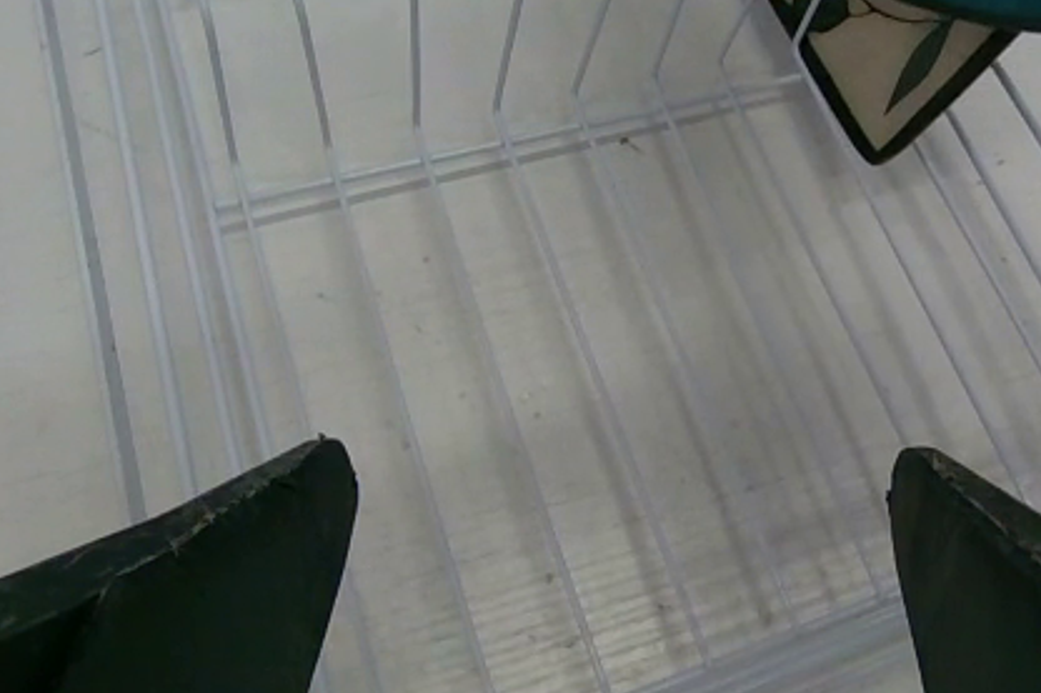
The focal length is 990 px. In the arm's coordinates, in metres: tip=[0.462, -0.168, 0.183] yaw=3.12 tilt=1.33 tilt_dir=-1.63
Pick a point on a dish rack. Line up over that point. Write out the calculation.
Dish rack: at (474, 183)
Going straight down, the gripper lands at: (544, 644)
Offset right in the picture ≈ -0.034 m
Offset up in the picture ≈ 0.160 m
Picture right, in the arm's axes = (cos(yaw), sin(yaw)) = (cos(3.12), sin(3.12)) = (-1.000, 0.022)
Picture up, in the arm's axes = (-sin(yaw), cos(yaw)) = (-0.022, -1.000)
Move = offset right × picture right + offset up × picture up = -0.034 × (-1.000, 0.022) + 0.160 × (-0.022, -1.000) = (0.030, -0.161) m
New position = tip + move = (0.462, -0.168) + (0.030, -0.161) = (0.492, -0.329) m
Length of the move = √(0.030² + (-0.161)²) = 0.164 m
Lined up to begin with (within 0.02 m)? 0.164 ≥ 0.02, so no
